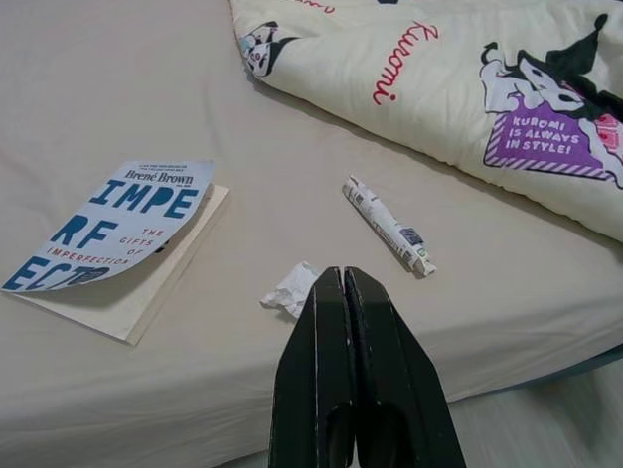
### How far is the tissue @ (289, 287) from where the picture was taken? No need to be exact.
approx. 0.41 m

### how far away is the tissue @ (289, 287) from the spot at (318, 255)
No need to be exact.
approx. 0.05 m

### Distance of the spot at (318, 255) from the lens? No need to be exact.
approx. 0.45 m

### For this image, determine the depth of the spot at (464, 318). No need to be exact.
approx. 0.43 m

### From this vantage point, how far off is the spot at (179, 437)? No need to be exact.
approx. 0.43 m

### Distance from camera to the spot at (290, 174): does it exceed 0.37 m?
yes

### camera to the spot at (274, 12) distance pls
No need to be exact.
approx. 0.67 m

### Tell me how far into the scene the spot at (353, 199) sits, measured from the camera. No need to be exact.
approx. 0.49 m

